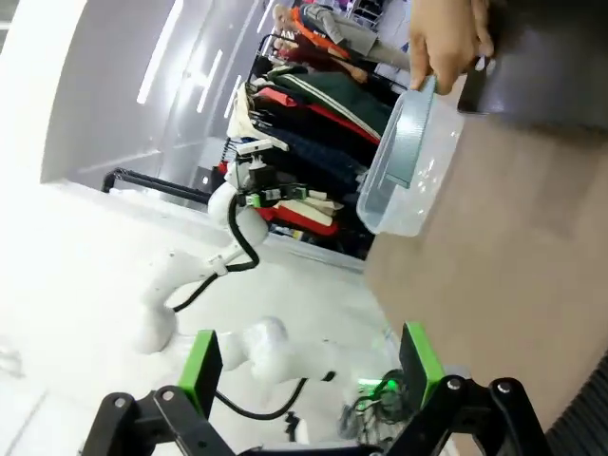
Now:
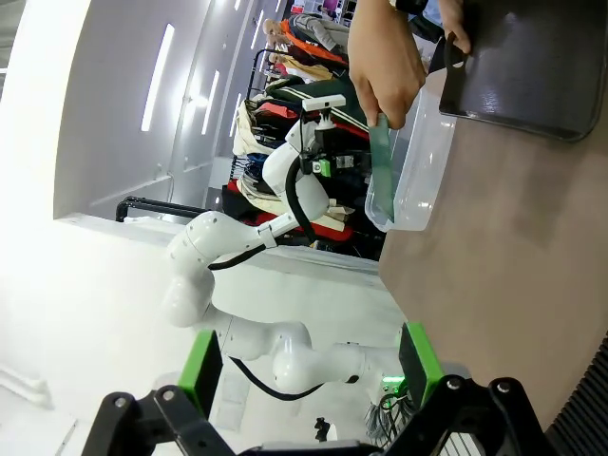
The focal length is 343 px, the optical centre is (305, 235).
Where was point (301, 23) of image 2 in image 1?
[312, 13]
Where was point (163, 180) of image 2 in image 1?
[153, 155]
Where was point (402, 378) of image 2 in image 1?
[379, 381]
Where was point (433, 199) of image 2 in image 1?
[429, 205]
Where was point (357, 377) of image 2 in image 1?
[334, 375]
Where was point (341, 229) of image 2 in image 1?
[328, 224]
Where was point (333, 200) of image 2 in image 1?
[323, 194]
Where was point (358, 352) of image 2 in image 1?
[336, 351]
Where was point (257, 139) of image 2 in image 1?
[253, 123]
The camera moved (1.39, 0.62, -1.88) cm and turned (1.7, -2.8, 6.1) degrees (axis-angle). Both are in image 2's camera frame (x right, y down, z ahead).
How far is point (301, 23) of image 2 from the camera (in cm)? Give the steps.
Match in image 1: (312, 13)
Lens distortion: too large to triangulate
Estimated depth ≈ 272.7 cm
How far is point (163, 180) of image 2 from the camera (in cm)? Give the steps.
Match in image 1: (153, 155)
Lens distortion: too large to triangulate
Estimated depth ≈ 385.0 cm
